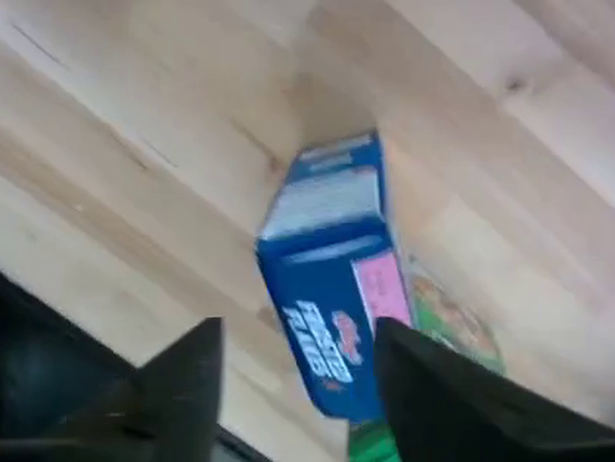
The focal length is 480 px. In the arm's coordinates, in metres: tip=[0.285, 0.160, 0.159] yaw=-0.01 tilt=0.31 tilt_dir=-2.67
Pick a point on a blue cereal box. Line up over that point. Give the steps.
Blue cereal box: at (328, 250)
Going straight down, the gripper lands at: (335, 267)
Gap right in the picture ≈ -0.003 m
Gap up in the picture ≈ 0.005 m
Picture right, in the arm's axes = (cos(yaw), sin(yaw)) = (cos(-0.01), sin(-0.01)) = (1.000, -0.010)
Picture up, in the arm's axes = (-sin(yaw), cos(yaw)) = (0.010, 1.000)
Move = gap right × picture right + gap up × picture up = -0.003 × (1.000, -0.010) + 0.005 × (0.010, 1.000) = (-0.003, 0.005) m
Target = tip + move = (0.285, 0.160) + (-0.003, 0.005) = (0.282, 0.165) m
Distance to move = √((-0.003)² + 0.005²) = 0.006 m
Lined up before the move (within 0.02 m)? 0.006 < 0.02, so yes
